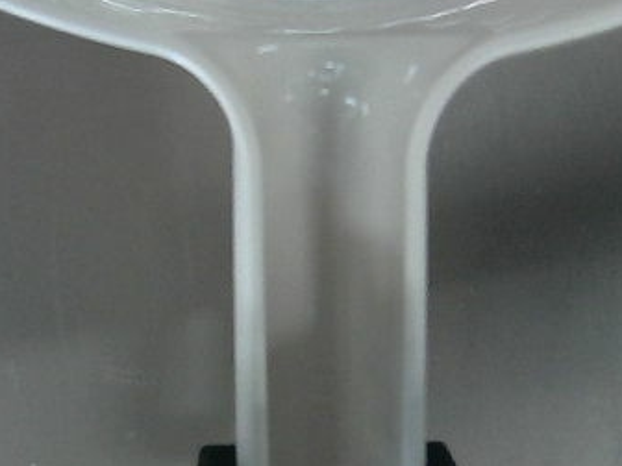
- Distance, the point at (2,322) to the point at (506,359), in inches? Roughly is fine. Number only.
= 5
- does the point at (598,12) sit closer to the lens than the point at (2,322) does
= Yes
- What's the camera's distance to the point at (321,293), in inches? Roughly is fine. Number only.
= 6
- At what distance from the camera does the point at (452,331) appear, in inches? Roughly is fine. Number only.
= 9
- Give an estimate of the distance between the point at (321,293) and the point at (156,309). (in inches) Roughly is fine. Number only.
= 4
